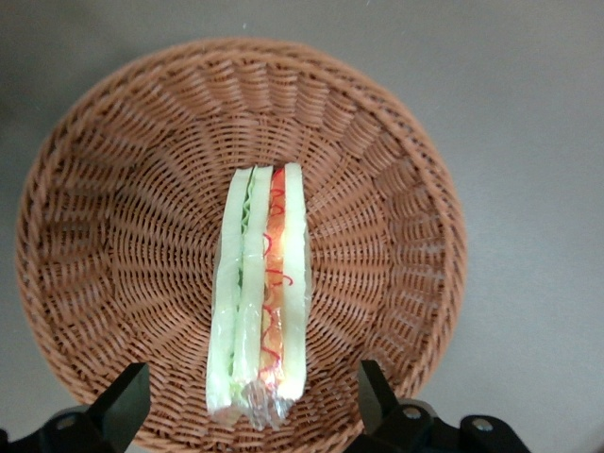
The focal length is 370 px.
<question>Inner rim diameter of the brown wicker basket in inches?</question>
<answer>10 inches</answer>
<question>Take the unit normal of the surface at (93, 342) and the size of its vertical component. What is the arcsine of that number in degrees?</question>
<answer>32 degrees</answer>
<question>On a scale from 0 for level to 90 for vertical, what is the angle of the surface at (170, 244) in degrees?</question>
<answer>8 degrees</answer>
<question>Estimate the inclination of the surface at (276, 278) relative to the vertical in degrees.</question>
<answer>60 degrees</answer>
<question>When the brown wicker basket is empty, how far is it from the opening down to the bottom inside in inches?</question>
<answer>2 inches</answer>
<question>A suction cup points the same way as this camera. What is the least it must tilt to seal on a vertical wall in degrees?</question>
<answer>83 degrees</answer>
